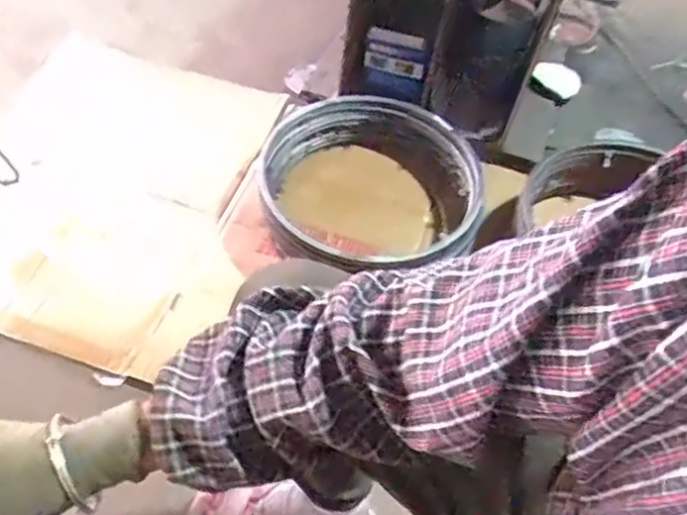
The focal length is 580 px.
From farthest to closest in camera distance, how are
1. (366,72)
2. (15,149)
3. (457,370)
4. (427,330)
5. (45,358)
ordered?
1. (366,72)
2. (15,149)
3. (45,358)
4. (427,330)
5. (457,370)

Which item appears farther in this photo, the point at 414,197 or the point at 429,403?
the point at 414,197

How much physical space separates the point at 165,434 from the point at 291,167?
38.98 inches

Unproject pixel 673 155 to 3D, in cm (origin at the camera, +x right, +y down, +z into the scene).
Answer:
(12.6, -3.9, 22.1)

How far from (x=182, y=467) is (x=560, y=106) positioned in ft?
4.11

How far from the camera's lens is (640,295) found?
21.0 centimetres

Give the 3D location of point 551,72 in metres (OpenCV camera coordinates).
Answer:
(0.522, -0.463, 1.455)

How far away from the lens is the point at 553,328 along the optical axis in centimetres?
26.4

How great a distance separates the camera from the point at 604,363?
0.768 ft

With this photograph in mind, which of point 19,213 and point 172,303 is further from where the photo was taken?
point 19,213

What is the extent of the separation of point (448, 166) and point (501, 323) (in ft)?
3.21

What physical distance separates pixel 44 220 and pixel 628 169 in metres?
1.18

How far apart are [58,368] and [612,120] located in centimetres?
134.1

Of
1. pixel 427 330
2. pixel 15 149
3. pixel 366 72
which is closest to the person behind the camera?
pixel 427 330

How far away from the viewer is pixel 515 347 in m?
0.26

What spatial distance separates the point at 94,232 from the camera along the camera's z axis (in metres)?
1.16

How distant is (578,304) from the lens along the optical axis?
253 millimetres

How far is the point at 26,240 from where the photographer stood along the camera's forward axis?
3.816 ft

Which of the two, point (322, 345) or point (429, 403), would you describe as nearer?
point (429, 403)

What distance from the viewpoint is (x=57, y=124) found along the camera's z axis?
1235 millimetres

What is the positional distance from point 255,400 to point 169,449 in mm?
60

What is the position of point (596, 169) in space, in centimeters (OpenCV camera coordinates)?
(49.3, -17.1, 113.3)

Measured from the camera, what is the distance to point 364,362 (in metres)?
0.35
